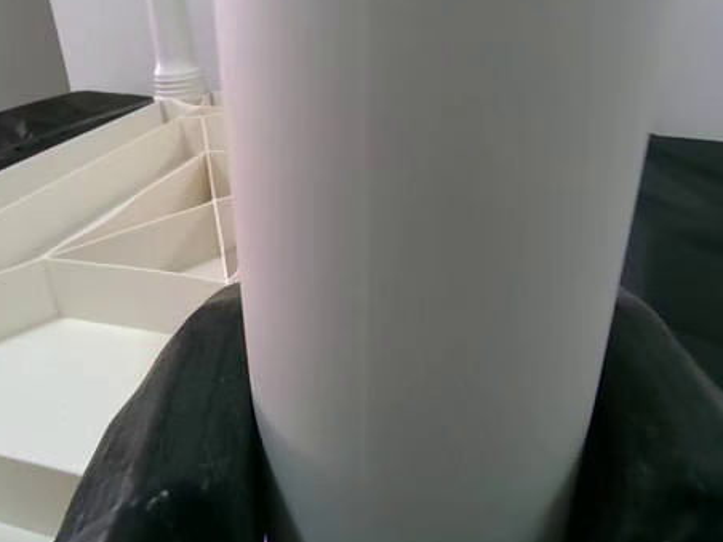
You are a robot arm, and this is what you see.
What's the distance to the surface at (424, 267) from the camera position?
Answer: Close to 5.3 centimeters.
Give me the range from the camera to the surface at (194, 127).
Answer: Somewhere near 51.4 centimeters.
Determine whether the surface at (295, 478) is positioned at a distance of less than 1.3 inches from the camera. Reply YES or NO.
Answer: NO
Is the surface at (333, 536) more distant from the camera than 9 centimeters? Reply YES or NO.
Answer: NO
